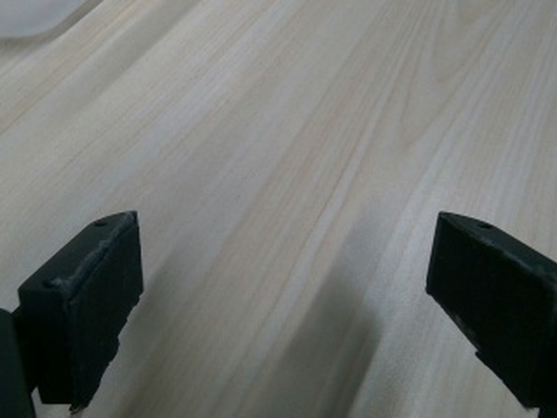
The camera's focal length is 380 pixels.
At what distance from the camera does the surface at (496, 380) appear? Round it.
I'd estimate 5 inches.
From where this photo was taken, how far away is the surface at (340, 302)? Round it.
Approximately 5 inches.
Let me know how far beyond the surface at (40, 370) the surface at (312, 296) sits along the viewing direction. Round it.
Around 2 inches, I think.
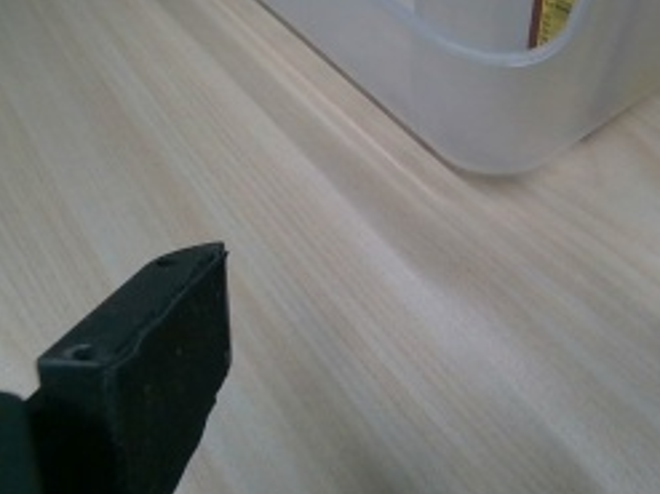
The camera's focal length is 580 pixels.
At what distance from the camera does the surface at (204, 305) appear? Round it.
I'd estimate 3 inches.
From where this photo was taken, how far away is the surface at (607, 148)? Round it.
Approximately 7 inches.
